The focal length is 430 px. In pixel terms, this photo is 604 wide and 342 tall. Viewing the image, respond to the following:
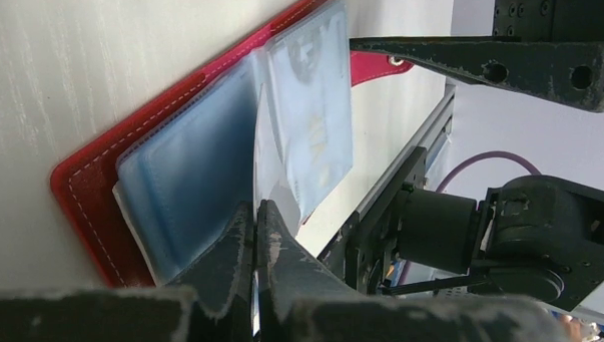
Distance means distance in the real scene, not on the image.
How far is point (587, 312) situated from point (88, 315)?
1.171 feet

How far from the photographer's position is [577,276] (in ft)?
0.972

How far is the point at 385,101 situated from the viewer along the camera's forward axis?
331 mm

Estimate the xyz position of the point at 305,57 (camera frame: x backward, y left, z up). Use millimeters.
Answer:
(-175, -1, 46)

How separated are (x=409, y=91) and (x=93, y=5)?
1.069ft

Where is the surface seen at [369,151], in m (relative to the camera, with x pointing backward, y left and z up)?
(-0.314, -0.047, 0.014)

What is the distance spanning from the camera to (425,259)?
1.178ft

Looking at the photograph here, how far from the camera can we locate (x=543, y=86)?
16.0cm

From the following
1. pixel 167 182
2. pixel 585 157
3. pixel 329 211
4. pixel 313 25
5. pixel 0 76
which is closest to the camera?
pixel 0 76

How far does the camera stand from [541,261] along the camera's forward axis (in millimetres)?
301

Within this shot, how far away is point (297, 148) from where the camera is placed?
0.606 ft

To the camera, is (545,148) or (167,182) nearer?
(167,182)

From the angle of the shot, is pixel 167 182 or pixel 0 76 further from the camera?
pixel 167 182

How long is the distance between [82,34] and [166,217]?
0.053m

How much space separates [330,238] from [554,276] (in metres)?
0.151

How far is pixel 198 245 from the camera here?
13.4 cm

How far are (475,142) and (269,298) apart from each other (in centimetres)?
63.0

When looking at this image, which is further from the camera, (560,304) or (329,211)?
(560,304)

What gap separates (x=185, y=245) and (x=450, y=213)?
269 millimetres

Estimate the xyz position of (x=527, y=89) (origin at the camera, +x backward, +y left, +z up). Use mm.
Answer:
(-166, -83, 30)

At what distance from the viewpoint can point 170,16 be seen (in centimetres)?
12.0

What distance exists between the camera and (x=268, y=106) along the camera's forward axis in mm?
159

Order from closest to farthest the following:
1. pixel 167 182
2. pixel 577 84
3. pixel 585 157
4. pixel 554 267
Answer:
pixel 167 182 < pixel 577 84 < pixel 554 267 < pixel 585 157
